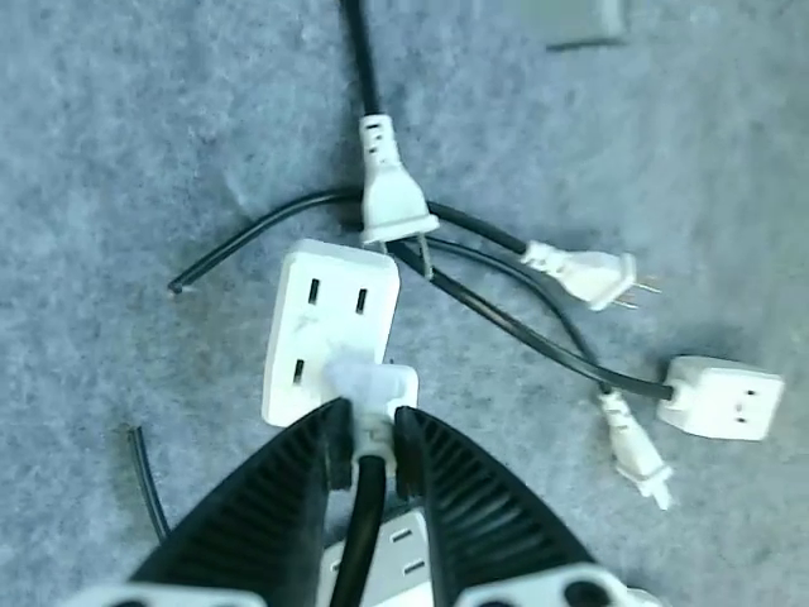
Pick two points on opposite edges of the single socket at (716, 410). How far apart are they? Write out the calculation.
True span ≈ 3.2 cm
Edges: (710, 438), (729, 360)
Apparent span = √((729 − 710)² + (438 − 360)²) = 80 px
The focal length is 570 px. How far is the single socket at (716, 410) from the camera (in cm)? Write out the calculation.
Distance from the camera = focal length × true span / apparent span = 570 × 3.2 / 80 = 22.8 cm
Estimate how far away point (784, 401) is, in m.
0.271
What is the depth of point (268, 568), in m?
0.081
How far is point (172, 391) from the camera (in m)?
0.174
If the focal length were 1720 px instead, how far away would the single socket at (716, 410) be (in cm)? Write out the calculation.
Distance from the camera = focal length × true span / apparent span = 1720 × 3.2 / 80 = 68.8 cm
